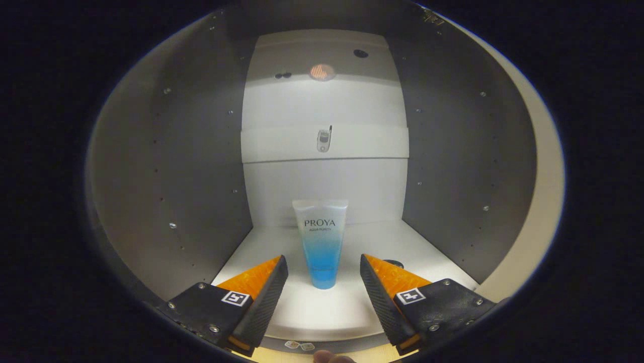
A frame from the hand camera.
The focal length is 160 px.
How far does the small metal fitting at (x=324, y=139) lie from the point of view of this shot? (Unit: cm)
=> 29.2 cm.
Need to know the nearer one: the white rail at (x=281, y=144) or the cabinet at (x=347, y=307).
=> The cabinet is nearer.
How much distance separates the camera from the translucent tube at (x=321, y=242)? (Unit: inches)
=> Around 5.4 in.
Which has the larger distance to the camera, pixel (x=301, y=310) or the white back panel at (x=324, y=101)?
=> The white back panel at (x=324, y=101), I'd say.
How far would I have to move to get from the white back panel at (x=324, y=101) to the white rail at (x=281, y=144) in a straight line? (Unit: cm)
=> About 12.9 cm.
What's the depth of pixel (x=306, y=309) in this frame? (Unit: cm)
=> 13.1 cm, roughly.
